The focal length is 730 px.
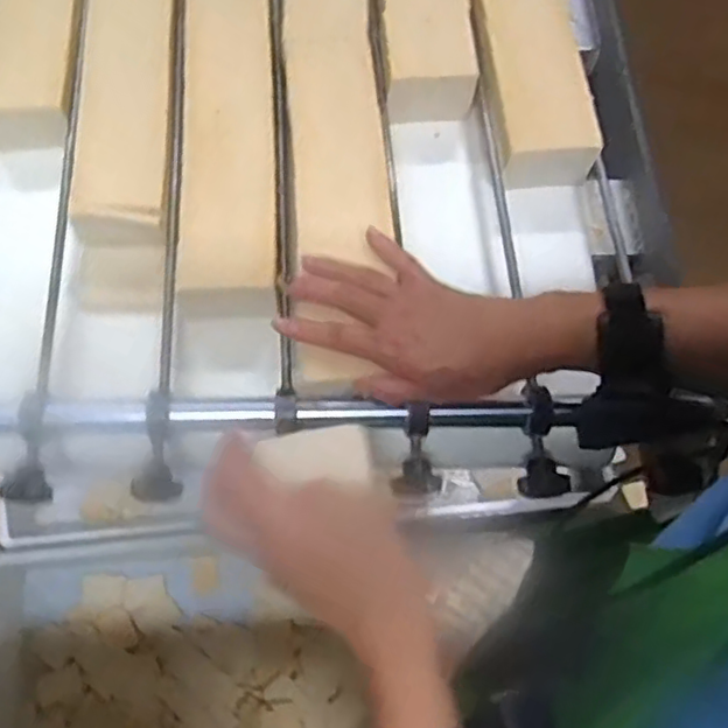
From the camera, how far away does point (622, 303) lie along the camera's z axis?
18.21 inches

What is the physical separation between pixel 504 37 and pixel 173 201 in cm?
33.3

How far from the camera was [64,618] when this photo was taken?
4.139 ft

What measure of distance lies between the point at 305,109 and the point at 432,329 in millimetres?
253

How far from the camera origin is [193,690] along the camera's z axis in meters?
1.218

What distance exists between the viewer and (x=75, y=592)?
128.0 centimetres

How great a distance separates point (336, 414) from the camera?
53.1cm

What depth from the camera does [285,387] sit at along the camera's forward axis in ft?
1.797

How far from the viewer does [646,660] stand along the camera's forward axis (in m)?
0.317

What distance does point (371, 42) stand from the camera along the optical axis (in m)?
0.663

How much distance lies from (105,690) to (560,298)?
1053 mm

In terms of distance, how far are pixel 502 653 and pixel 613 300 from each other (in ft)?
0.938

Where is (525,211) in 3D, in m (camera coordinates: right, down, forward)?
(0.141, -0.134, 0.670)

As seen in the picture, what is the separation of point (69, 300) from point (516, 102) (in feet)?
1.350

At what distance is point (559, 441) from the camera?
583 mm

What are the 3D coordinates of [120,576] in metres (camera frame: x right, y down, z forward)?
(-0.452, 0.394, 1.301)

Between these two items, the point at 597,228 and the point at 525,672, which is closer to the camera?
the point at 525,672

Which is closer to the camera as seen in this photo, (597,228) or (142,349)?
(142,349)

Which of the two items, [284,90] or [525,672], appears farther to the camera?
[284,90]

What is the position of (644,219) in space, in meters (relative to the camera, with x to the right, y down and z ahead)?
(0.243, -0.125, 0.667)

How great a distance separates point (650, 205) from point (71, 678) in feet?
3.817
